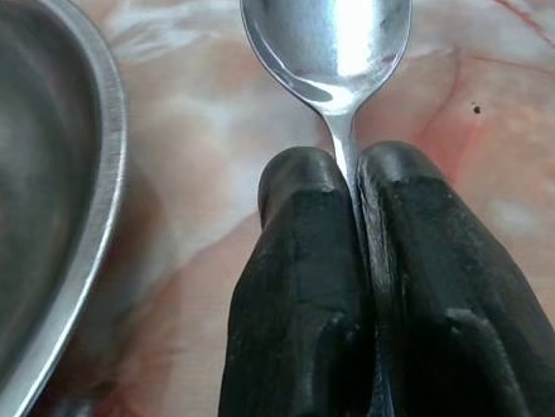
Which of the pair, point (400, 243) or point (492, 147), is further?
point (492, 147)

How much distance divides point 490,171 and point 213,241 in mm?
83

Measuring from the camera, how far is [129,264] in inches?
5.02

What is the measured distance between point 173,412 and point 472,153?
4.32 inches

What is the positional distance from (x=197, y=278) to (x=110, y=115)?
43 mm

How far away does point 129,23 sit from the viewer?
194mm

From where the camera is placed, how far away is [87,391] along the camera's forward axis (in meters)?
0.109

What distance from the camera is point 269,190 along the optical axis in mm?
97

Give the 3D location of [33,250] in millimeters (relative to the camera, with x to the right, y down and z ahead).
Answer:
(-59, 10, 124)

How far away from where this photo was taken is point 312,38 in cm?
12.4

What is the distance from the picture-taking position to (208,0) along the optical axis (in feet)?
0.663

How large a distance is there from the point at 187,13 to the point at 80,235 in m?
0.131

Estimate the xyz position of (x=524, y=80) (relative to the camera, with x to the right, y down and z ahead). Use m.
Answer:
(0.087, -0.045, 0.173)

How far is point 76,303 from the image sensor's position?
0.086 metres

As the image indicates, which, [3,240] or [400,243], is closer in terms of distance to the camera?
[400,243]

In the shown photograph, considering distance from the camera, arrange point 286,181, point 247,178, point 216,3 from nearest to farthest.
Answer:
point 286,181 < point 247,178 < point 216,3

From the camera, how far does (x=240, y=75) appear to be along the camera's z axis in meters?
0.174

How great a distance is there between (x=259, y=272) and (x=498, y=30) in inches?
6.63

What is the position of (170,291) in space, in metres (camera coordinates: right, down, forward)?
(-0.025, 0.020, 0.123)

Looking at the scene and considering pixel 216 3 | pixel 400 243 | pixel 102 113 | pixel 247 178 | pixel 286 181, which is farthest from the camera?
pixel 216 3

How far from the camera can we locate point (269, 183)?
9.9 centimetres

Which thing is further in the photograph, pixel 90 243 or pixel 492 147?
pixel 492 147

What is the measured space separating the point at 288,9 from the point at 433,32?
90 millimetres
